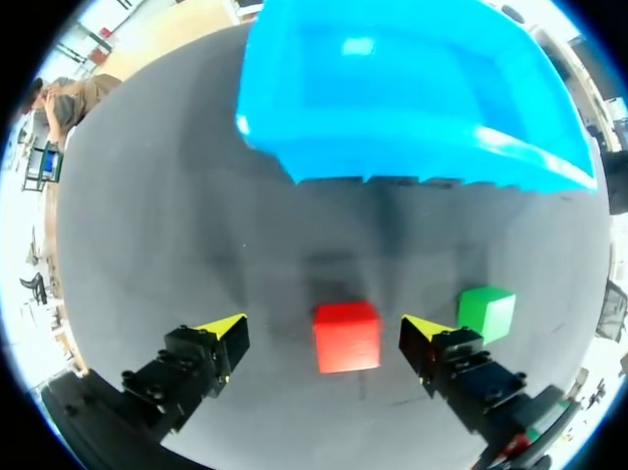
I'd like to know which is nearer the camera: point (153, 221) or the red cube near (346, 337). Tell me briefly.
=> the red cube near (346, 337)
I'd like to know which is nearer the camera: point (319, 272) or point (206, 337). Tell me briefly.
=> point (206, 337)
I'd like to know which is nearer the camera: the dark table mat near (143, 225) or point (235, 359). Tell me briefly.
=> point (235, 359)
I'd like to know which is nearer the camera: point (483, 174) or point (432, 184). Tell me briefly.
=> point (483, 174)
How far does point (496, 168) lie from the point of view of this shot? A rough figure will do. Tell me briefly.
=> Depth: 7 centimetres.
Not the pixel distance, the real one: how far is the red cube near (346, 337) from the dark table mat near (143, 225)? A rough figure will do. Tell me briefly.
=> My estimate is 16 centimetres.
